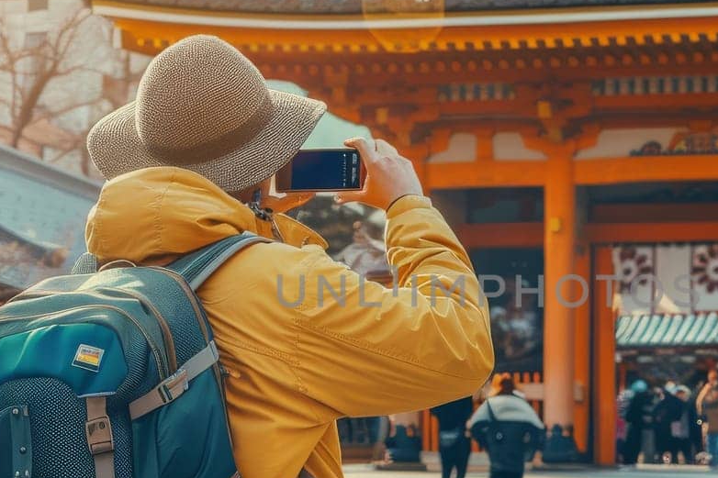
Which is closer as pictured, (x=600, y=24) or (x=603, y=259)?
(x=600, y=24)

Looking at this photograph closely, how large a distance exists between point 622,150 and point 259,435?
16.1 metres

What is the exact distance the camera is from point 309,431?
6.69 feet

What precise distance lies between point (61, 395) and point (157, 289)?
186 mm

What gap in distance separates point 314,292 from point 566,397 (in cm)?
1573

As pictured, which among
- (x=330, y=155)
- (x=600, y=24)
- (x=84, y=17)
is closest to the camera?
(x=330, y=155)

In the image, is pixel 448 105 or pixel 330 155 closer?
pixel 330 155

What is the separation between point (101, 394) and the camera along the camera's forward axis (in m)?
1.89

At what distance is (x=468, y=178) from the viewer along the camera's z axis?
18.1 metres

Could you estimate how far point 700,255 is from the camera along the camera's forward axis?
1851cm

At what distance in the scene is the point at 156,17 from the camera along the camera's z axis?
16.4 meters

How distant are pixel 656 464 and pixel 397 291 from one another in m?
24.0

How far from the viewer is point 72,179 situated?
1166 inches

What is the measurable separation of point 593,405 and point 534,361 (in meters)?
0.95

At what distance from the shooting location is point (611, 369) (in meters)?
18.8

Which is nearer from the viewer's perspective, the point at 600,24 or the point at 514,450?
the point at 514,450

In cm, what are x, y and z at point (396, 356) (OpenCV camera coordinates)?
(5, 16, 203)

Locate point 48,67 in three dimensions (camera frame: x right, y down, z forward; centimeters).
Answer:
(-719, -398, 3660)

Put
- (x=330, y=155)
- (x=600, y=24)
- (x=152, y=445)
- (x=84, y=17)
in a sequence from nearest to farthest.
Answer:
(x=152, y=445) → (x=330, y=155) → (x=600, y=24) → (x=84, y=17)

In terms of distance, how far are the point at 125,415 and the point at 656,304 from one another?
666 inches

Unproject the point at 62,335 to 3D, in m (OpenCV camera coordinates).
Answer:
(-0.36, 0.12, 1.92)

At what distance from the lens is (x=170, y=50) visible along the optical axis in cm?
224

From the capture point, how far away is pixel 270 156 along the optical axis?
7.31ft
